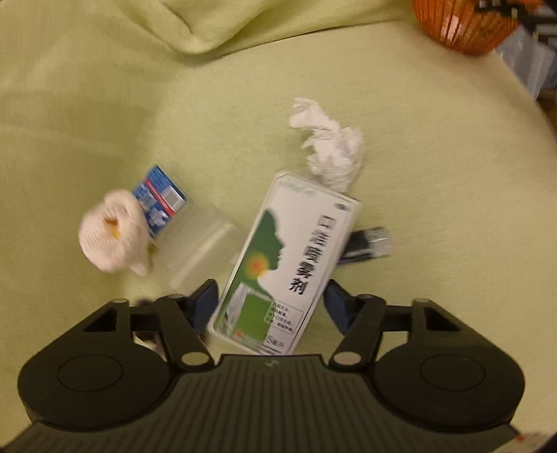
distance from camera to the point at (332, 324) = 177 mm.
blue label (x, y) = (163, 202)
crumpled white tissue pixel = (331, 146)
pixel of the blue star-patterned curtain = No blue star-patterned curtain in this image.
3D distance between the point at (330, 113) and the point at (418, 336) = 237 mm.
